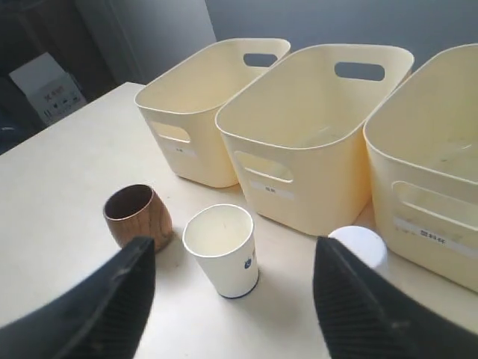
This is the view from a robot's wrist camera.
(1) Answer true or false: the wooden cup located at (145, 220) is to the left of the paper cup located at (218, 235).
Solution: true
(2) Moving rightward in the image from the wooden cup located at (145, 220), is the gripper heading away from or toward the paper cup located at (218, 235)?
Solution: toward
